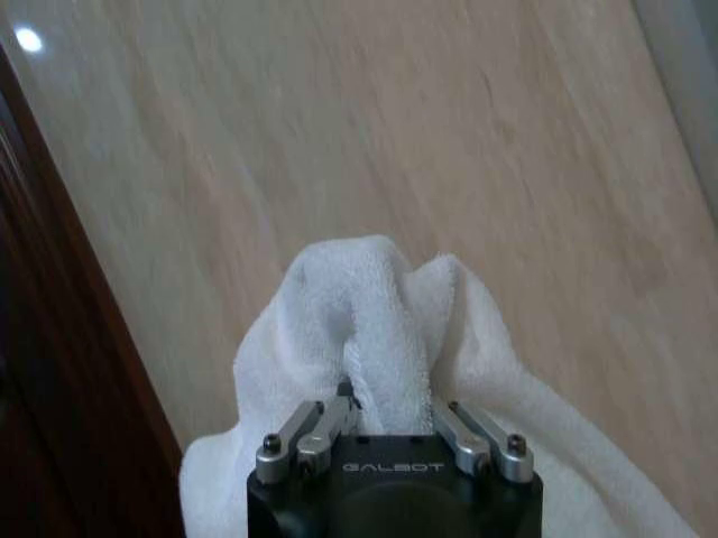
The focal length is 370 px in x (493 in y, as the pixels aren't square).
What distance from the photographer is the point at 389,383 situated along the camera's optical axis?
0.16 meters

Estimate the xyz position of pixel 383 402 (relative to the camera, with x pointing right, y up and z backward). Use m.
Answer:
(0.009, -0.043, -0.162)

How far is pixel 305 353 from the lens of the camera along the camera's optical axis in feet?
0.61

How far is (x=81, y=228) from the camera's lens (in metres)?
0.26

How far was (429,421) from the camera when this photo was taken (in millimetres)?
159

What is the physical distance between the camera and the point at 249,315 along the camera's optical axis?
0.26 metres

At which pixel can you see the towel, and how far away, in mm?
(370, 325), 169 mm

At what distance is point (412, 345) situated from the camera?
0.543 feet

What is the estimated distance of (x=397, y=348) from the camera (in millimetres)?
165

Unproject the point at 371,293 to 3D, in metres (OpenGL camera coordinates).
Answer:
(0.005, -0.006, -0.169)

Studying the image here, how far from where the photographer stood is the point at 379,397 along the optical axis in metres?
0.16
